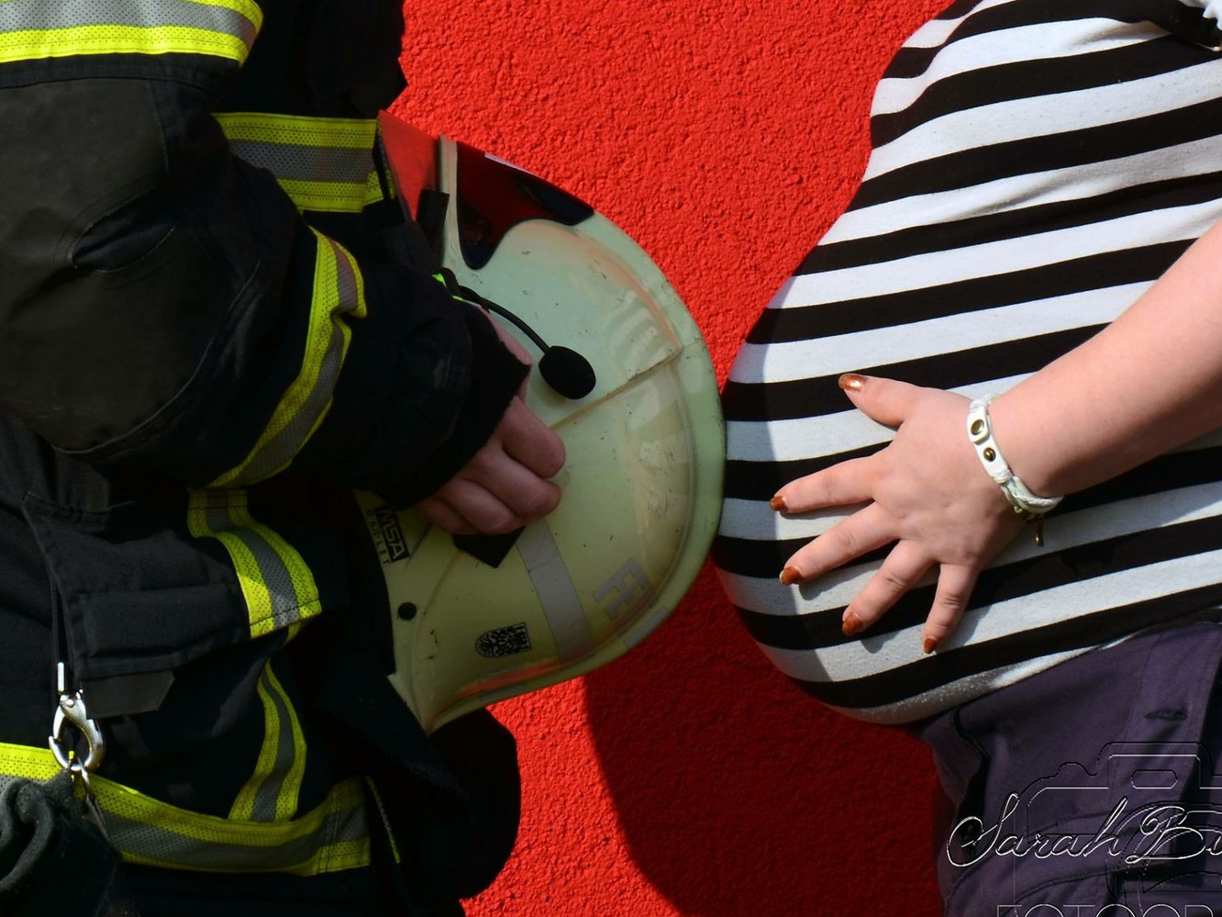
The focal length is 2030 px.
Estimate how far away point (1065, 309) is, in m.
1.307
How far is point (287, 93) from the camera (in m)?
1.232
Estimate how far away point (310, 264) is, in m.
1.186
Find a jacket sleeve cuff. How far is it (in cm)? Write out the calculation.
Position in the image: (413, 390)
Edges: (371, 489), (451, 297)
Size in pixels = sqrt((451 - 371)^2 + (489 - 297)^2) = 208 px
Physical size: about 12.6 cm
Distance from the camera = focal length * physical size / size in pixels = 2030 * 12.6 / 208 = 123.0 cm
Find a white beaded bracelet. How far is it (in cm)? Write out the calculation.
Position in the image: (1002, 468)
Edges: (969, 404), (1041, 543)
Size in pixels = sqrt((1041 - 969)^2 + (543 - 404)^2) = 157 px
Physical size: about 9.8 cm
Distance from the camera = focal length * physical size / size in pixels = 2030 * 9.8 / 157 = 126.7 cm
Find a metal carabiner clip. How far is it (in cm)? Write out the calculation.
Position in the image: (83, 725)
Edges: (61, 663), (85, 781)
Size in pixels = sqrt((85 - 61)^2 + (781 - 663)^2) = 120 px
Physical size: about 7.0 cm
Distance from the camera = focal length * physical size / size in pixels = 2030 * 7.0 / 120 = 118.4 cm
